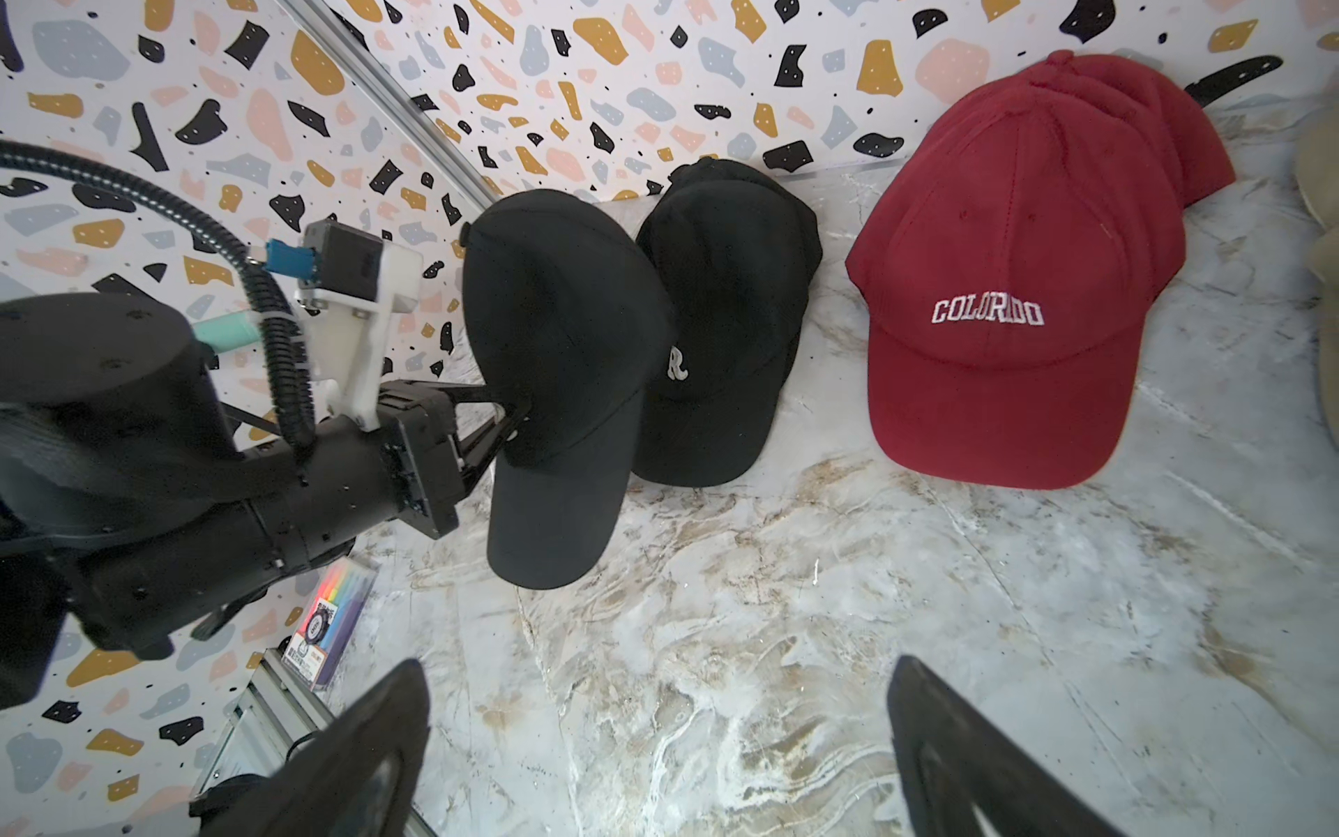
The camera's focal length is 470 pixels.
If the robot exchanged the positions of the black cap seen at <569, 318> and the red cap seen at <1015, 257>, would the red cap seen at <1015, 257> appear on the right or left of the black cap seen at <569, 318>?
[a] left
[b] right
[a] left
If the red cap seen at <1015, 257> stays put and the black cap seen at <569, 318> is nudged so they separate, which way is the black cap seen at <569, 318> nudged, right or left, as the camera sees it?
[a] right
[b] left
[b] left
